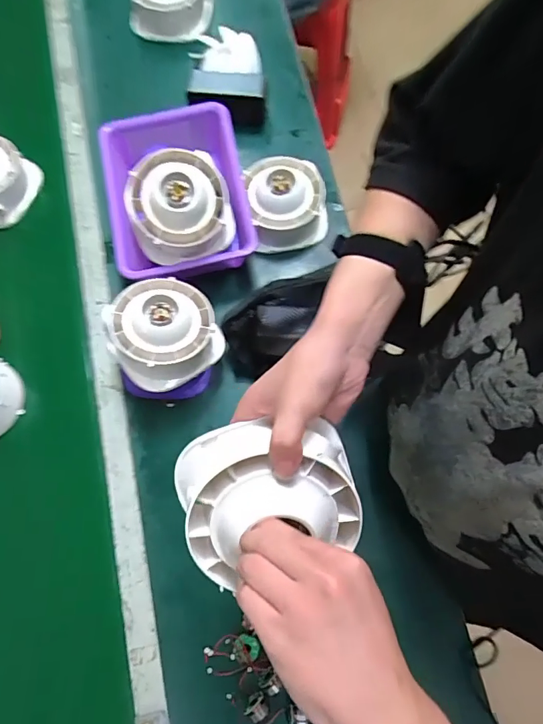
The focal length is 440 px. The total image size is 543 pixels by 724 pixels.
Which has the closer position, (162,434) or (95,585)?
(162,434)

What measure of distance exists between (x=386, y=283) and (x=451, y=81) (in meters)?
0.126

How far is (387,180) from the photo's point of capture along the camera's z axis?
1.197ft

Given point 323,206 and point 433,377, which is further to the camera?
point 323,206

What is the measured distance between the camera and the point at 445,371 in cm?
34.7

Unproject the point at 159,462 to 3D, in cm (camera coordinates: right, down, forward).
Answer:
(-15.9, 14.7, 60.3)

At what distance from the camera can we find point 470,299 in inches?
12.43

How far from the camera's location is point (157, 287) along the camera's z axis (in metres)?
0.589

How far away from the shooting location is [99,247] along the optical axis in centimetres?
73.6

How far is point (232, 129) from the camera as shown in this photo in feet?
2.530

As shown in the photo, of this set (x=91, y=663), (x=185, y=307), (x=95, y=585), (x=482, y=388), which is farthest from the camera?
(x=95, y=585)

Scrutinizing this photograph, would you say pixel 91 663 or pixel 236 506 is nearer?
pixel 236 506

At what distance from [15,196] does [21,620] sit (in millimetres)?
694

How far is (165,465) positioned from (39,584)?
346 millimetres

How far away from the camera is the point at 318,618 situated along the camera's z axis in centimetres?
21.2

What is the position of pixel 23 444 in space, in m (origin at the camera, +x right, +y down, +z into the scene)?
(-0.437, 0.150, 0.752)

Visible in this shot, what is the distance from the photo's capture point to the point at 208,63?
2.719 ft

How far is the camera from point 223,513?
0.302 metres

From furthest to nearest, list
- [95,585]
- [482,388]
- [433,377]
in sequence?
1. [95,585]
2. [433,377]
3. [482,388]

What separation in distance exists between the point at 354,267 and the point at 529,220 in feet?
0.381

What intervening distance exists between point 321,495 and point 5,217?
0.717 m

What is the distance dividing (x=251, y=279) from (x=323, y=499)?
467mm

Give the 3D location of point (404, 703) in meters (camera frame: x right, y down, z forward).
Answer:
(0.067, 0.172, 0.198)
